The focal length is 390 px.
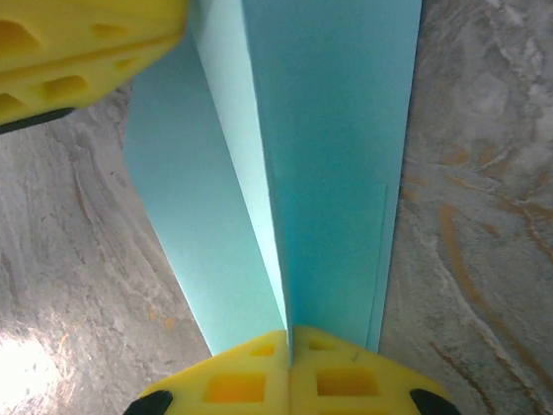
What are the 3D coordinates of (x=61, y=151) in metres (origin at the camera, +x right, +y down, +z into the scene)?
(-0.087, -0.023, 0.158)

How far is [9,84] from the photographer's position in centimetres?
6.7

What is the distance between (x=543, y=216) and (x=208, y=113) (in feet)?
0.302

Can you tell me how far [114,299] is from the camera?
0.441 feet

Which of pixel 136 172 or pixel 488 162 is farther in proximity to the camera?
pixel 136 172

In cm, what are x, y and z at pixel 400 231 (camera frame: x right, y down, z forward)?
(2.8, 0.6, 8.7)

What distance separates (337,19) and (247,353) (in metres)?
0.081

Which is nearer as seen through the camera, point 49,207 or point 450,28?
point 450,28

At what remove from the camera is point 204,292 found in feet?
0.378

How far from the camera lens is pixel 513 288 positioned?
0.075 metres

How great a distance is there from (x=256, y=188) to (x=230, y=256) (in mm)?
23

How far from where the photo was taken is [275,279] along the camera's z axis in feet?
0.330

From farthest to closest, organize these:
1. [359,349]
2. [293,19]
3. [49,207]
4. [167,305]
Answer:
1. [49,207]
2. [167,305]
3. [293,19]
4. [359,349]

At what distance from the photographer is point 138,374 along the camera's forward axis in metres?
0.126

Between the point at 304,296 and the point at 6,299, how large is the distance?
0.480ft

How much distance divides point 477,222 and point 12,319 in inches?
7.20

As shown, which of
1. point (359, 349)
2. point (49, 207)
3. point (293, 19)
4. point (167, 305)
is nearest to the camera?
point (359, 349)

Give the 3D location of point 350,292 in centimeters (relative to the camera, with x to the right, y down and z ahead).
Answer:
(1.7, 2.0, 9.0)

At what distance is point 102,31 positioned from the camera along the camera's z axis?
6.1cm

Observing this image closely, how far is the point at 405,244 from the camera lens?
0.086 m

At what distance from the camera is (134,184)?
0.134 metres

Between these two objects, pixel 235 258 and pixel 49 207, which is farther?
pixel 49 207
